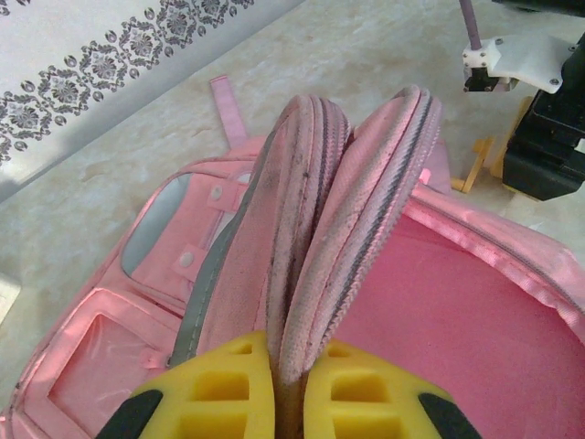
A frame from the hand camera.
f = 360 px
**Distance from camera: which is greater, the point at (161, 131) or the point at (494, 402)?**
The point at (161, 131)

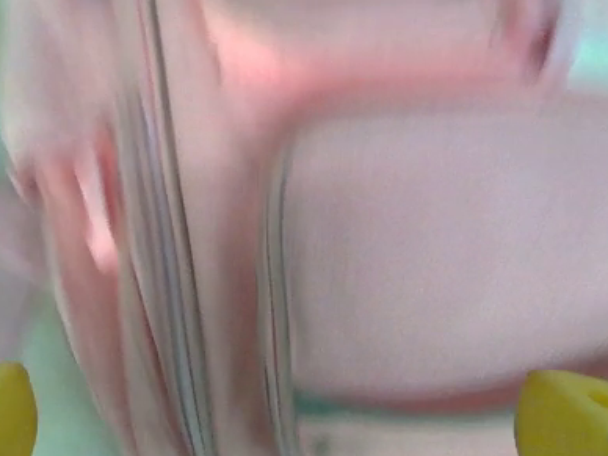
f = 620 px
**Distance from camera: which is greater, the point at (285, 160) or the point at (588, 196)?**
The point at (588, 196)

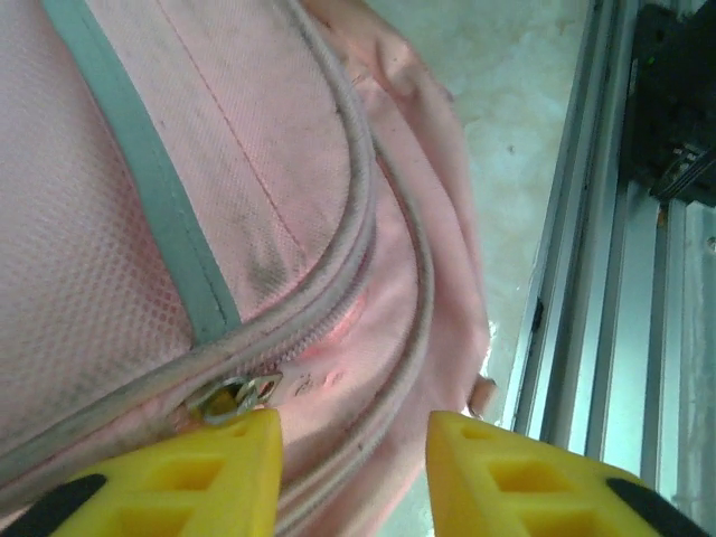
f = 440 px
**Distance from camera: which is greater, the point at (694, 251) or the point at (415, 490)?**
The point at (694, 251)

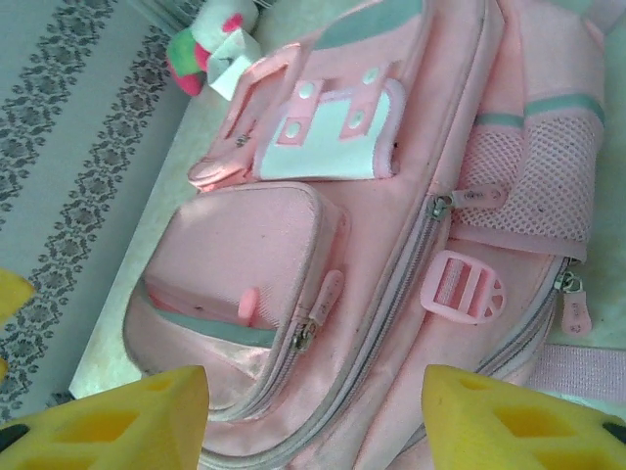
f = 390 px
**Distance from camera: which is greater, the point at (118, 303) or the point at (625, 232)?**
The point at (118, 303)

